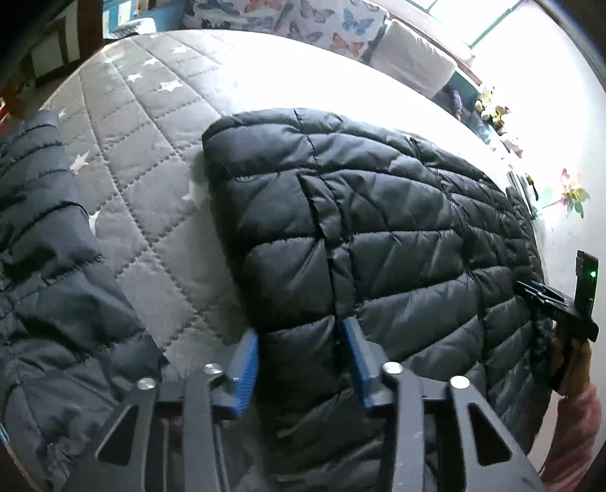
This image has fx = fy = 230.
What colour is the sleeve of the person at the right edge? The sleeve is pink.
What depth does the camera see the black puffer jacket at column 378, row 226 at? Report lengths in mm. 139 mm.
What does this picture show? A gripper is held over dark puffer clothing laid on a quilted, star-patterned bed cover, with a person's hand holding another black device at the right.
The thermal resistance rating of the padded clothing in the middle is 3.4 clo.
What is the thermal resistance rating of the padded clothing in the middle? 3.4 clo
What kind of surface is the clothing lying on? It is lying on a bed with a grey quilted cover.
